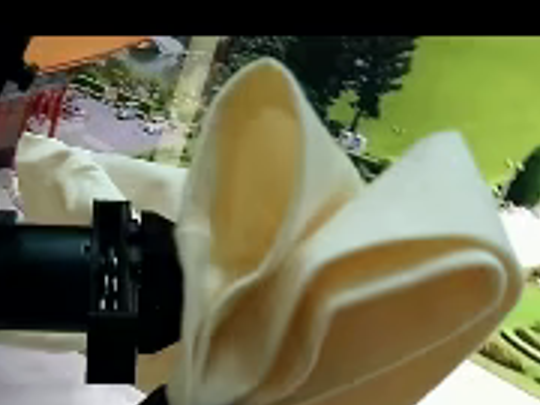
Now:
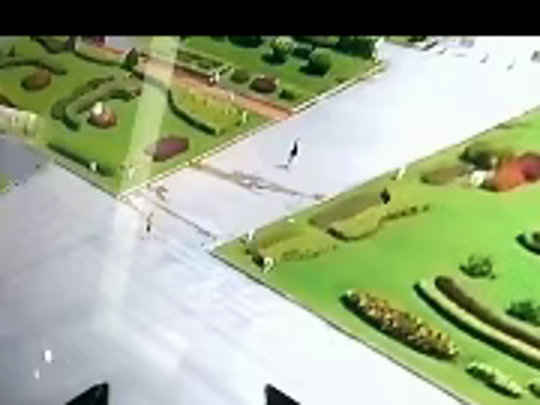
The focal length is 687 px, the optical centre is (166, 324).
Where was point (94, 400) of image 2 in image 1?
on the gripper
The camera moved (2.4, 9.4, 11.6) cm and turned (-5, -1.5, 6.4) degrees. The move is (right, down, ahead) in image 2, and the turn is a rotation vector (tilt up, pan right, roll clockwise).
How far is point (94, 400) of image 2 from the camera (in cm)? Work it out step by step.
In image 1: it moves with the camera, so can't triangulate
Depth ≈ 15.3 cm
